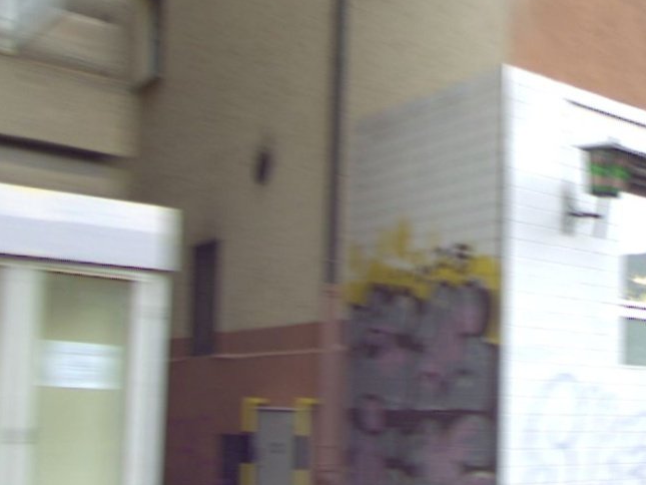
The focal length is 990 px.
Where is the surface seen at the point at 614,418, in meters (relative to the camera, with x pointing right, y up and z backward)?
(2.30, -1.32, -7.56)

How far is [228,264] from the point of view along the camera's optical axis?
10783 millimetres

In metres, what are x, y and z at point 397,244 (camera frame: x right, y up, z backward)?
(0.62, -0.02, -8.24)

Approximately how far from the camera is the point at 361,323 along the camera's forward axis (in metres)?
8.57

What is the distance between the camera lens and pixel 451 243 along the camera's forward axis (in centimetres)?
763

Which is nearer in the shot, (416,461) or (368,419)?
(416,461)

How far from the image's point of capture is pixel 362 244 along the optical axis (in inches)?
341

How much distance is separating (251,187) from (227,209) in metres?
0.56

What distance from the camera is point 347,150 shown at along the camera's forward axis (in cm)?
904

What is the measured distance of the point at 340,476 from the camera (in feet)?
28.2

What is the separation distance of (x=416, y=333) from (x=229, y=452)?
3.21 metres

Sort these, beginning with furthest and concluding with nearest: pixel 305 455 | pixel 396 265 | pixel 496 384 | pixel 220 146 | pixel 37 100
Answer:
1. pixel 220 146
2. pixel 305 455
3. pixel 396 265
4. pixel 496 384
5. pixel 37 100

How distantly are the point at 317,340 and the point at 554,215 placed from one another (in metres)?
2.73

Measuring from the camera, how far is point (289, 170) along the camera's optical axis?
32.4ft

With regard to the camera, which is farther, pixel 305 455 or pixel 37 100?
pixel 305 455

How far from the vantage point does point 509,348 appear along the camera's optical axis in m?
6.98

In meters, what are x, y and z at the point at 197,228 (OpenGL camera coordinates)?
(-1.35, 0.12, -11.48)

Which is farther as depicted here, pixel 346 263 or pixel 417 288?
pixel 346 263

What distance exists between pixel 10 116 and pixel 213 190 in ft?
19.6

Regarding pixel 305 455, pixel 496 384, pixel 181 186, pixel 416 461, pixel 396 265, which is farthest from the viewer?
pixel 181 186

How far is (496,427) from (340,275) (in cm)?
244

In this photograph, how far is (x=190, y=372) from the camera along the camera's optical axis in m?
11.2

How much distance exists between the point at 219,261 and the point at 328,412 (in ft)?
9.61
